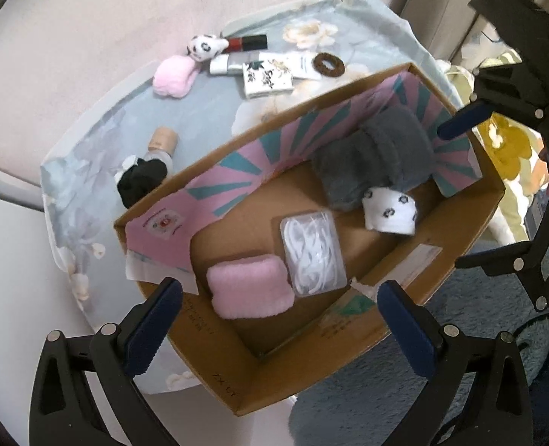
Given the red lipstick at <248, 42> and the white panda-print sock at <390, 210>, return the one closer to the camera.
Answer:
white panda-print sock
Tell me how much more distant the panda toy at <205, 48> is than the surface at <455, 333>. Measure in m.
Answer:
0.199
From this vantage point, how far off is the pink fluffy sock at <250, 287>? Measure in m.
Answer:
0.203
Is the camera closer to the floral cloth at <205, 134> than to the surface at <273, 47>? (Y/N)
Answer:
Y.
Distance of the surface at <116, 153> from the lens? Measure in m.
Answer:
0.257
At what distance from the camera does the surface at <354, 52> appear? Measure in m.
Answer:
0.322
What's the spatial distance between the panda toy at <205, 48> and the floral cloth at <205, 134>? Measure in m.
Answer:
0.147
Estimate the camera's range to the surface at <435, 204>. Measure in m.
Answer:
0.239
